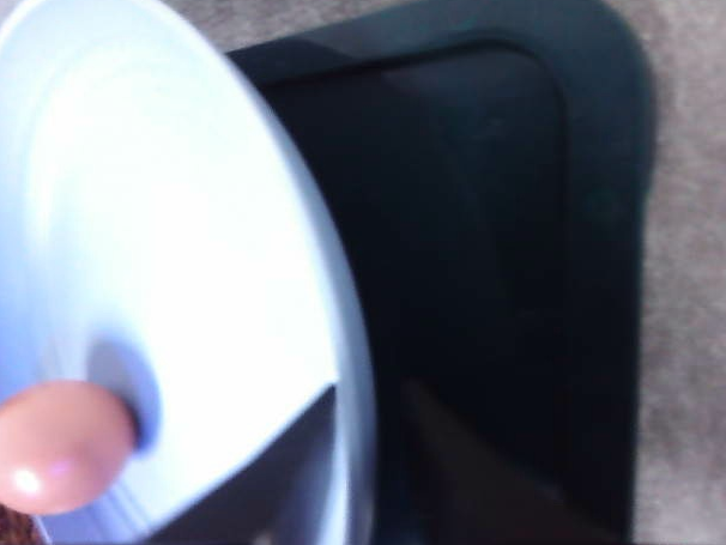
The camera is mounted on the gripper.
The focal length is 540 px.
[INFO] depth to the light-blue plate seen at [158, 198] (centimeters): 16
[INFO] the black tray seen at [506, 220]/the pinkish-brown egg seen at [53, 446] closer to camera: black tray
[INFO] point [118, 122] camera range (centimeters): 16
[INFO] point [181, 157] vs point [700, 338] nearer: point [700, 338]
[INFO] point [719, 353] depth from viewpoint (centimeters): 9
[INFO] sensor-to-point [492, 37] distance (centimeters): 10
